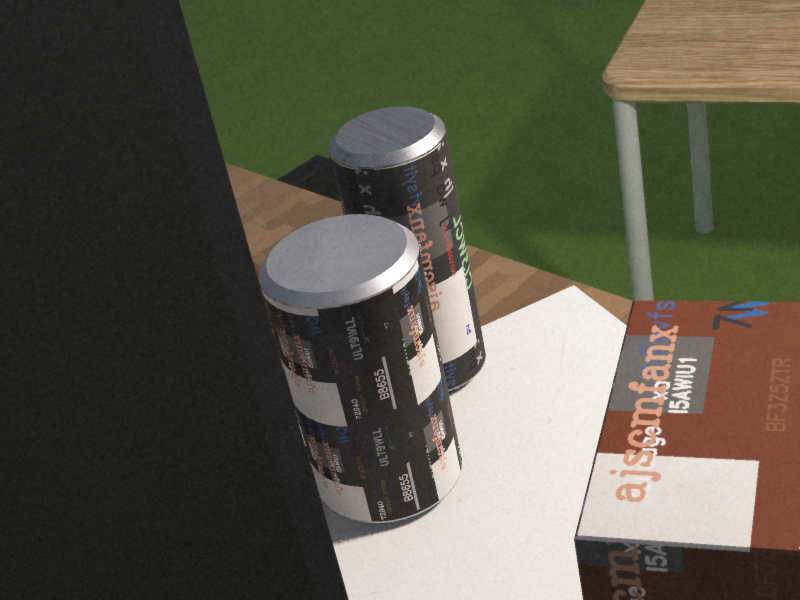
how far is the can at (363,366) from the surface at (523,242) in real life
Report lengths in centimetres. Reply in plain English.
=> From the surface at (523,242) to the can at (363,366) it is 175 centimetres.
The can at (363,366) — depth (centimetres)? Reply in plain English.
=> From where the picture was taken, the can at (363,366) is about 53 centimetres away.
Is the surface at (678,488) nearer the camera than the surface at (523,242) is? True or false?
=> True.
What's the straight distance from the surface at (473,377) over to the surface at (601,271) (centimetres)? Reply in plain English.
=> The surface at (473,377) and the surface at (601,271) sit about 152 centimetres from each other.
